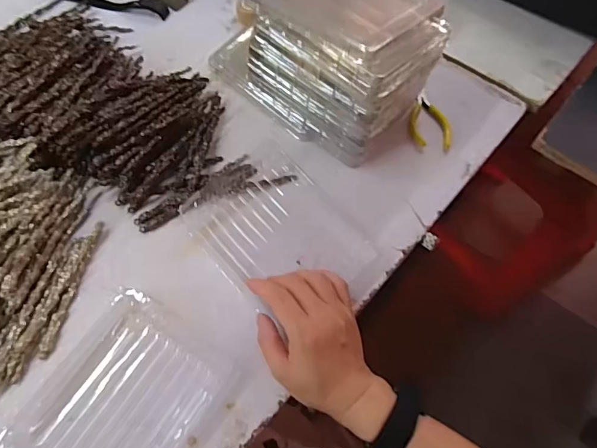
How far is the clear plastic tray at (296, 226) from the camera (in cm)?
50.7
